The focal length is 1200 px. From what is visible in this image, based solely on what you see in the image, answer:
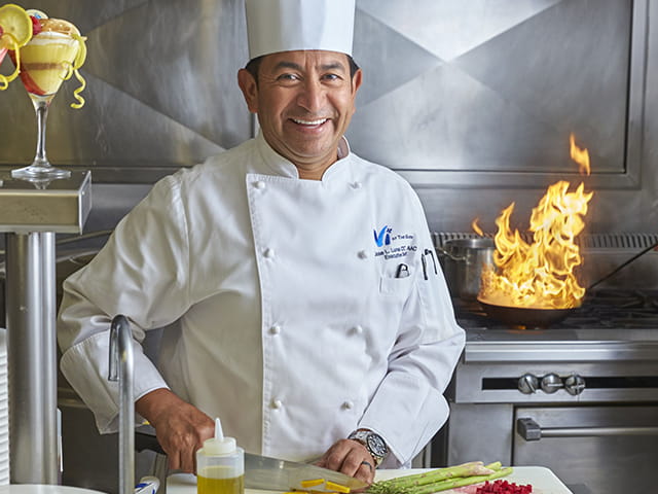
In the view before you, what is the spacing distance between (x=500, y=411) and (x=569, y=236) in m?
0.69

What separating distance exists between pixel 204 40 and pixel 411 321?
1.47 metres

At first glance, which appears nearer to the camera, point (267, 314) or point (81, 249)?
point (267, 314)

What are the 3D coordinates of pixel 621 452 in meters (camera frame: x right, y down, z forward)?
(0.71, 0.50, 2.89)

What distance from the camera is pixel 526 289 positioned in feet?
10.1

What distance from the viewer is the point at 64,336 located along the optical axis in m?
2.03

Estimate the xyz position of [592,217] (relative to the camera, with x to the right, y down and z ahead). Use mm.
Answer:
(769, -86, 3452)

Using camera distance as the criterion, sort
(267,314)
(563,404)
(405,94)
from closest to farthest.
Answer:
1. (267,314)
2. (563,404)
3. (405,94)

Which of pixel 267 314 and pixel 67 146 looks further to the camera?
pixel 67 146

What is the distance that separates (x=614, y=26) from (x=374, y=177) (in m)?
1.50

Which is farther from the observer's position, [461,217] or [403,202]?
[461,217]

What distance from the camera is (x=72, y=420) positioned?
9.21ft

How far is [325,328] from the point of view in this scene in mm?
2053

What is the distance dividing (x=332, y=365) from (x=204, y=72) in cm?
150

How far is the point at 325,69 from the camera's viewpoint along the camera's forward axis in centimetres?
206

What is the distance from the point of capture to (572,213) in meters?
3.40

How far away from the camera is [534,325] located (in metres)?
2.95

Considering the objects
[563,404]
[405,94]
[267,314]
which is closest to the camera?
[267,314]

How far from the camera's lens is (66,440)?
282 centimetres

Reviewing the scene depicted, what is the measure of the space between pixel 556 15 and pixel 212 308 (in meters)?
1.73

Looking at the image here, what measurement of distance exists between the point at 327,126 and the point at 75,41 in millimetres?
597

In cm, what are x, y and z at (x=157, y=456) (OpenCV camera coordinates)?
(-36, 44, 256)

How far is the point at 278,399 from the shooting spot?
2.04m
